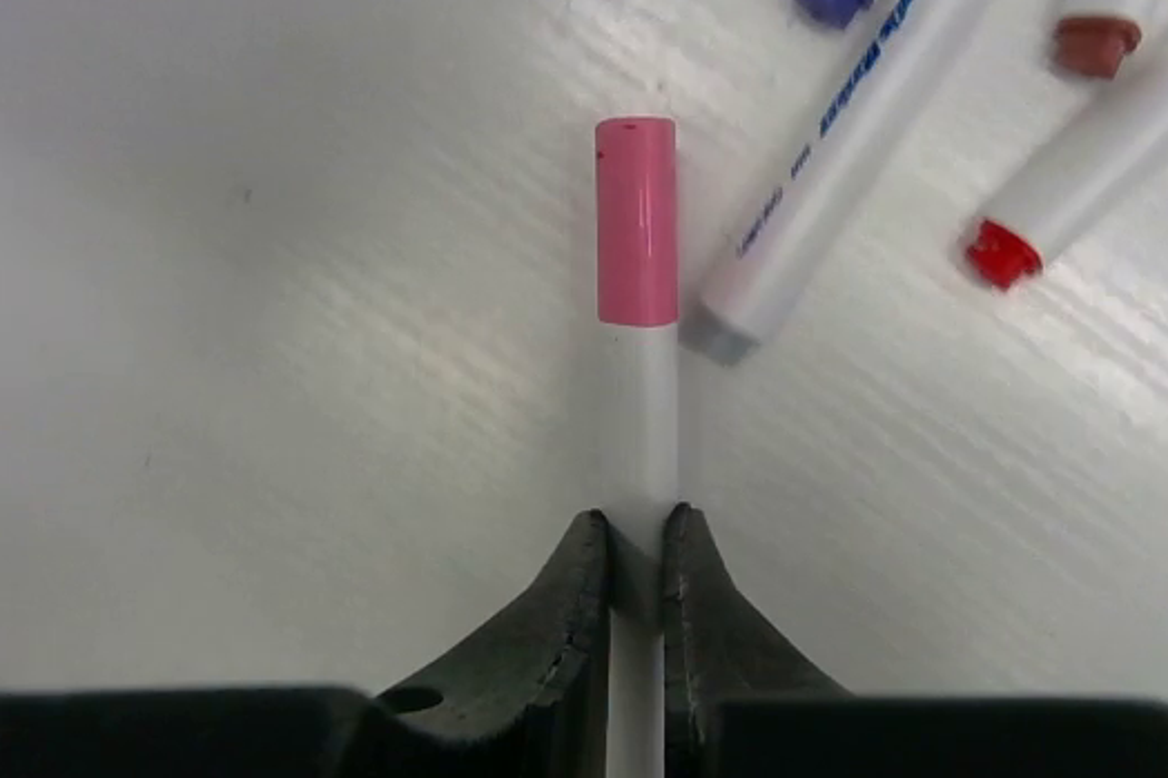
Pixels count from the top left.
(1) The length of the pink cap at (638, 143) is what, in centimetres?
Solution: 3 cm.
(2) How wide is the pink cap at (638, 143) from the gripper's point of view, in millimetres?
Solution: 11 mm.
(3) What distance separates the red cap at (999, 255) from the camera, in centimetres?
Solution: 14 cm.
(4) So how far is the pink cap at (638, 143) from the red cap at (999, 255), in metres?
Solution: 0.06 m.
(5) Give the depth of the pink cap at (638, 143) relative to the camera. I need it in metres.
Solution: 0.13 m.
